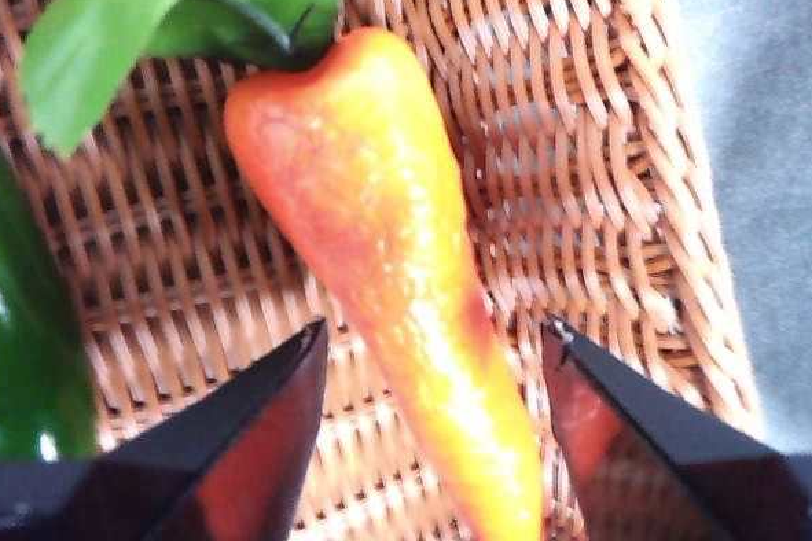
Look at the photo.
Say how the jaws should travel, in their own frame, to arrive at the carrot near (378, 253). left 0.5 inches, then up 0.8 inches, then forward 0.2 inches
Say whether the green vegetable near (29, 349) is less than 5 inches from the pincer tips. yes
